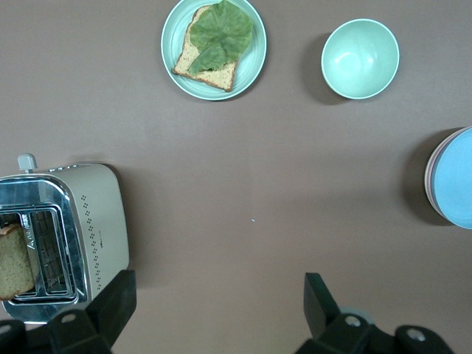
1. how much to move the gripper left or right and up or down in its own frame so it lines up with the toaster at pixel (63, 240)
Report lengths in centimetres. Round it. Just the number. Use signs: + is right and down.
(-26, 6)
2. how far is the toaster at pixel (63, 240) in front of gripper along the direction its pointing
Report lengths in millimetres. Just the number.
278
